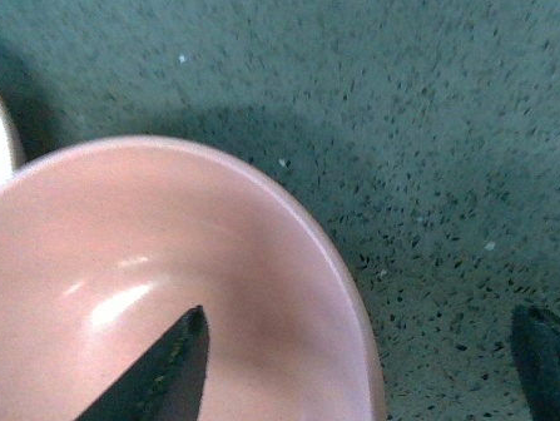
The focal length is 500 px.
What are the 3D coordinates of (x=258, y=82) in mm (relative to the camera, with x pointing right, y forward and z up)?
(-8, 191, 49)

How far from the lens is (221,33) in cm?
20.1

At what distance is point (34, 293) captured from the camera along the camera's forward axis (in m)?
0.16

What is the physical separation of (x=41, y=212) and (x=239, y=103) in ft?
0.27

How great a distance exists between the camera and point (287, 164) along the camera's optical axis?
0.18 m

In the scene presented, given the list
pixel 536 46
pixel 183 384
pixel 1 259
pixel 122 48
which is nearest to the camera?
pixel 183 384

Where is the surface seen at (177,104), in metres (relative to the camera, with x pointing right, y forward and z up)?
(-0.040, 0.198, 0.042)

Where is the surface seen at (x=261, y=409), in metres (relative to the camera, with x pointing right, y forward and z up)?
(-0.006, 0.152, -0.060)

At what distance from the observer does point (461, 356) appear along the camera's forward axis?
0.15m

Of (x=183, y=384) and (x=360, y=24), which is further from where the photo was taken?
(x=360, y=24)

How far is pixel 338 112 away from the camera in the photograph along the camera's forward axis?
17.9 centimetres

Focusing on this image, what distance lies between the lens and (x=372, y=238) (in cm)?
16.5

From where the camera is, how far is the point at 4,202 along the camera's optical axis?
135 millimetres

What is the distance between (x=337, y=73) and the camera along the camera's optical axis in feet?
0.60

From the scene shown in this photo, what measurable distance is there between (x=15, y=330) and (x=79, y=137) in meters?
0.08

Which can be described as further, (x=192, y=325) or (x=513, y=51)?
(x=513, y=51)

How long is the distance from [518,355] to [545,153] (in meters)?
0.09

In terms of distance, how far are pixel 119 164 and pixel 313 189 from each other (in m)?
0.07

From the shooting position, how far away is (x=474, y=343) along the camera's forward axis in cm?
14.9

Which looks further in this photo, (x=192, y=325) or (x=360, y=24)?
(x=360, y=24)

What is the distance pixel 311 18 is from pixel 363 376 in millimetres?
140

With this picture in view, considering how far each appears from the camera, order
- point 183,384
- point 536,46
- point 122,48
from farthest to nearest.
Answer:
point 122,48 → point 536,46 → point 183,384

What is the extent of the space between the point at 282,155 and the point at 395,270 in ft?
0.19
